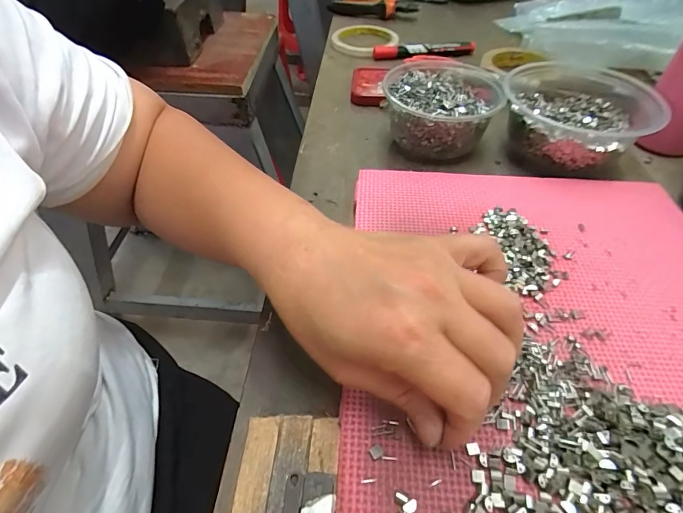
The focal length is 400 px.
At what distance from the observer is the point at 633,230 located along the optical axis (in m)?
0.313

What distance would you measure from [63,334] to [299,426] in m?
0.131

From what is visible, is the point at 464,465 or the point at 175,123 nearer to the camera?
the point at 464,465

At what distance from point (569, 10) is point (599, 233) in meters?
0.506

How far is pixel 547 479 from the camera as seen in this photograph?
0.635ft

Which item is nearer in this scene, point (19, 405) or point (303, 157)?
point (19, 405)

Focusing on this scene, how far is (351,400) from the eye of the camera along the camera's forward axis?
22.4 cm

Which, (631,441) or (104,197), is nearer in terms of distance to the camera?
(631,441)

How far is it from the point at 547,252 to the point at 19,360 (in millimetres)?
319

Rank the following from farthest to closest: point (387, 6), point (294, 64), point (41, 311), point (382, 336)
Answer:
1. point (294, 64)
2. point (387, 6)
3. point (41, 311)
4. point (382, 336)

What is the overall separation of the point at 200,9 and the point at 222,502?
2.246 ft

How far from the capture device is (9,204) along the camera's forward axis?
0.593 feet

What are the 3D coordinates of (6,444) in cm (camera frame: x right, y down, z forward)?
(-14.1, 7.9, 16.6)

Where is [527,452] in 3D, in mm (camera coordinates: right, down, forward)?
(95, 100, 202)

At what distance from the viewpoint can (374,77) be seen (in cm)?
49.0

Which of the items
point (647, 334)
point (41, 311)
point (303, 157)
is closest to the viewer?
point (41, 311)

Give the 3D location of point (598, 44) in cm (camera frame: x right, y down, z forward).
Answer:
(31.7, -26.2, 49.0)

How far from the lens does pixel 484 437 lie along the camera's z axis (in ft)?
0.691

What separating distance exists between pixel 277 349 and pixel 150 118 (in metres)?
0.202

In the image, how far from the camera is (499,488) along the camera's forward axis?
19.3 cm

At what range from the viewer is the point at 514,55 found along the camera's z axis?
520 mm

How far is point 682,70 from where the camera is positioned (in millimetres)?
361

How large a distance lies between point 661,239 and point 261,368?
1.039ft
